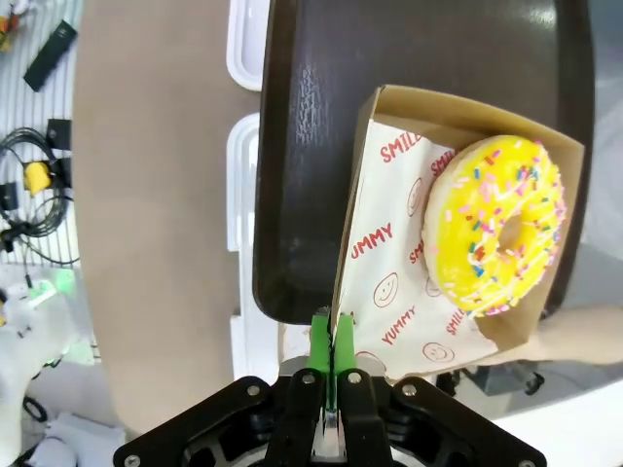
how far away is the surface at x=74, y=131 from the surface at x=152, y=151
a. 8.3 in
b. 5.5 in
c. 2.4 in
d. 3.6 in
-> b.
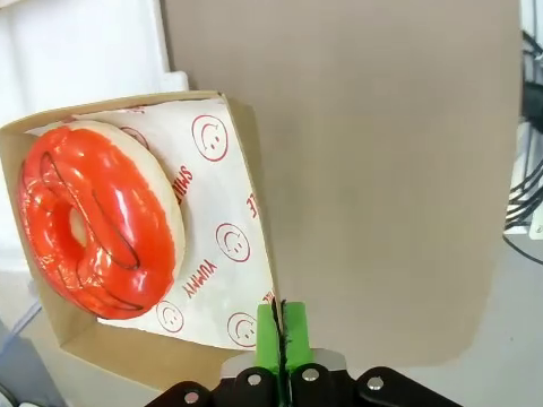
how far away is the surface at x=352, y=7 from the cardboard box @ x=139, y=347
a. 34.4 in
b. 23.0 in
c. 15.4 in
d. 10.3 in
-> d.
